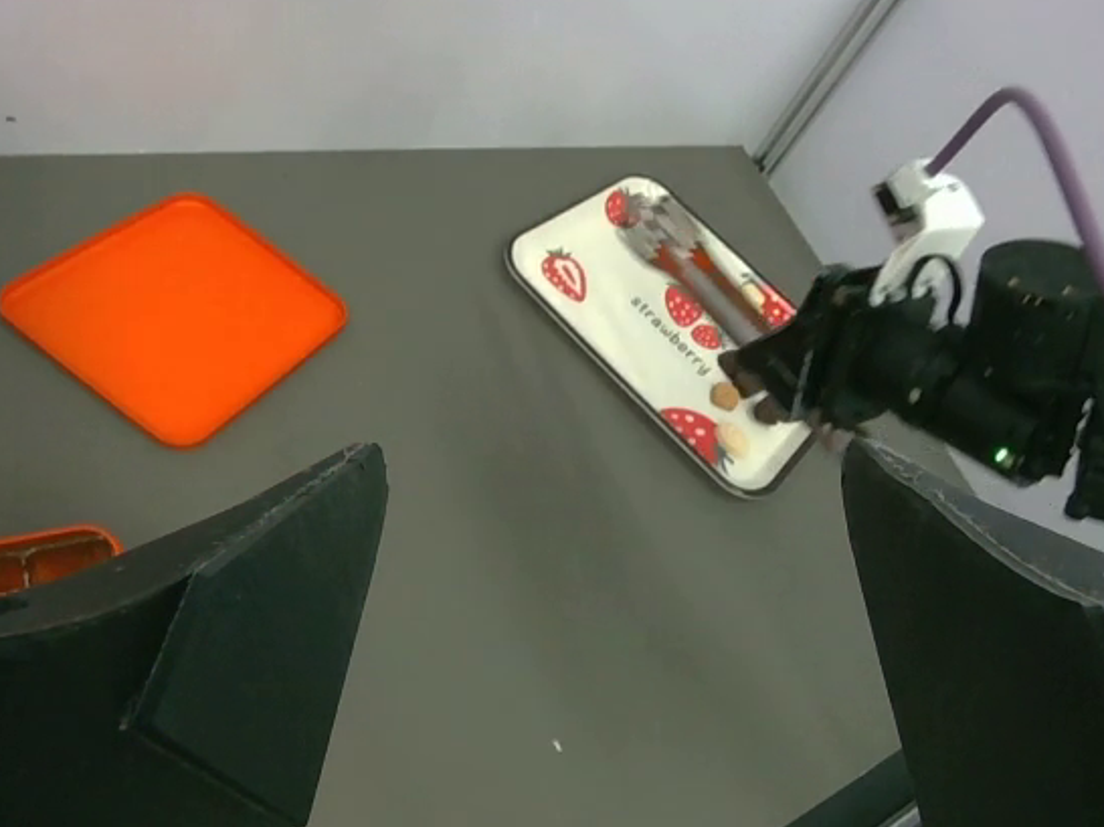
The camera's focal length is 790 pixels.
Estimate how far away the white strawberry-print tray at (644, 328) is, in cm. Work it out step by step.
True size ≈ 35.2 cm
Edges: (568, 210), (797, 455)
Size in the image = √((797 - 568)² + (455 - 210)²) = 335 px
Depth = focal length · true size / size in the image = 790 · 35.2 / 335 = 83.0 cm
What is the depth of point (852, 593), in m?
0.722
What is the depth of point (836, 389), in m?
0.463
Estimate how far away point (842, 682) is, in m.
0.667
